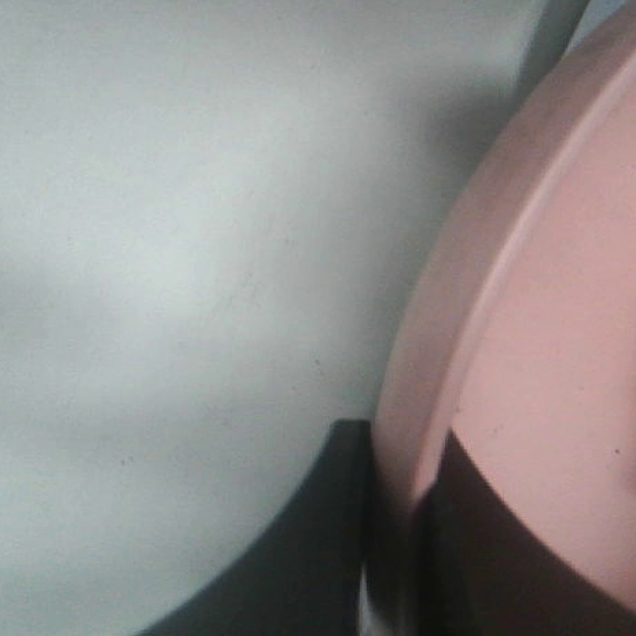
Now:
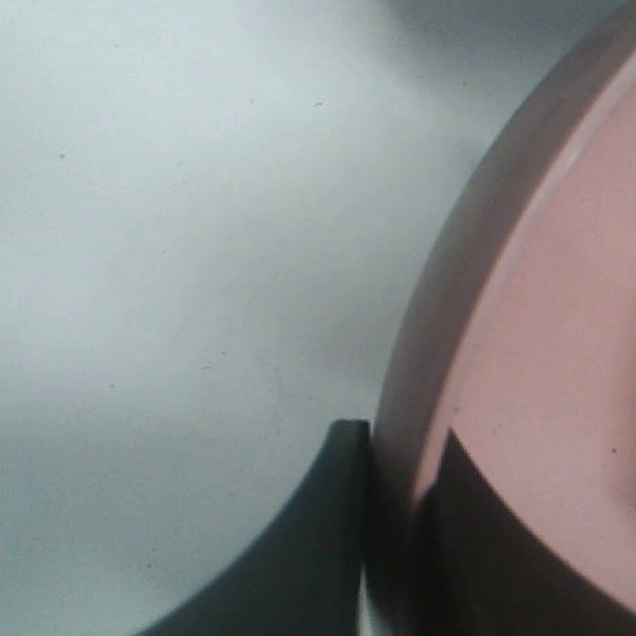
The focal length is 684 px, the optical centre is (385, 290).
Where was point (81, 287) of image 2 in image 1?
out of view
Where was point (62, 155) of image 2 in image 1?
out of view
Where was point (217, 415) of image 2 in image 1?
out of view
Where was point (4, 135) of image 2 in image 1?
out of view
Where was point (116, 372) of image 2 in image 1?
out of view
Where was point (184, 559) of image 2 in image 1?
out of view
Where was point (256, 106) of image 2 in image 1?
out of view
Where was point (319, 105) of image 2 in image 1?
out of view
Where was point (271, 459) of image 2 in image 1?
out of view
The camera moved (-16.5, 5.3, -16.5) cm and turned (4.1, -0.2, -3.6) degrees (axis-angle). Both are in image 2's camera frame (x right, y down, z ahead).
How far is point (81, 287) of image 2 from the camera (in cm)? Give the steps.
Same point in image 1: out of view, so can't triangulate
Depth ~ 21.4 cm
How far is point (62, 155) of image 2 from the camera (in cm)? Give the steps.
Same point in image 1: out of view, so can't triangulate
Depth ~ 20.4 cm
